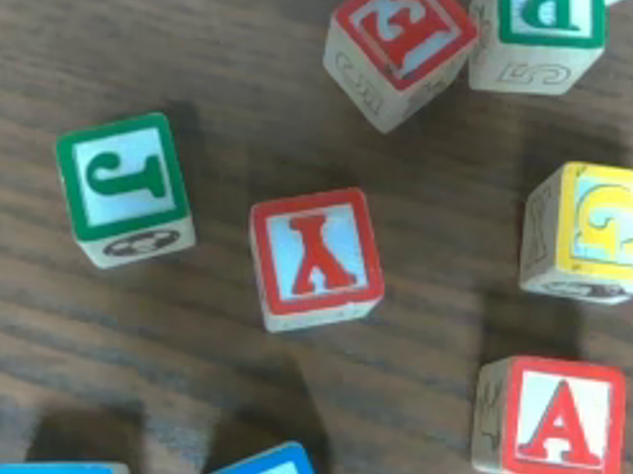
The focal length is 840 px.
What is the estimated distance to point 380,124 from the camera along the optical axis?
0.819 feet

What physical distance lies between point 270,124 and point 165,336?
0.071 metres

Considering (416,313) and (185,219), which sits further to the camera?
(416,313)

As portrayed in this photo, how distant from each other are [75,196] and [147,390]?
59 mm

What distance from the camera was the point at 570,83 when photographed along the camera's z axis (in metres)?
0.254

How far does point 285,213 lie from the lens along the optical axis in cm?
21.5

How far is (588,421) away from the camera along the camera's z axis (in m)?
0.209

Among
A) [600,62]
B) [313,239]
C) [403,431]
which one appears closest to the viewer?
[313,239]

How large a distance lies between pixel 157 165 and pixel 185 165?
33mm

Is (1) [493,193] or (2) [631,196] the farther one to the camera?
(1) [493,193]

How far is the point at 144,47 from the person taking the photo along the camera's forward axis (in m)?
0.256

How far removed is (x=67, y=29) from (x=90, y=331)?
94 millimetres

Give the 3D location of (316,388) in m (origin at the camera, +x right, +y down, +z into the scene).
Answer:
(0.000, 0.043, 0.235)

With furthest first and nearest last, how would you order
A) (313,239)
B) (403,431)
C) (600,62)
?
(600,62)
(403,431)
(313,239)

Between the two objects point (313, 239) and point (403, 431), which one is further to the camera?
point (403, 431)

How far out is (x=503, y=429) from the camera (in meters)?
0.208

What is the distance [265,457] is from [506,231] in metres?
0.102

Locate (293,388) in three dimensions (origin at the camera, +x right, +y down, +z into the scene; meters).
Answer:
(-0.007, 0.043, 0.235)

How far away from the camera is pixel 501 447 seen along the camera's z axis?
0.207 m

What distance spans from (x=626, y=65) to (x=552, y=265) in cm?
8.3

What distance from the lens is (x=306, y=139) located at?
0.831 ft

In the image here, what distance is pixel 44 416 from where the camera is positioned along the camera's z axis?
0.227 m

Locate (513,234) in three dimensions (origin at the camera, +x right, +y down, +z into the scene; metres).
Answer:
(0.058, 0.000, 0.251)
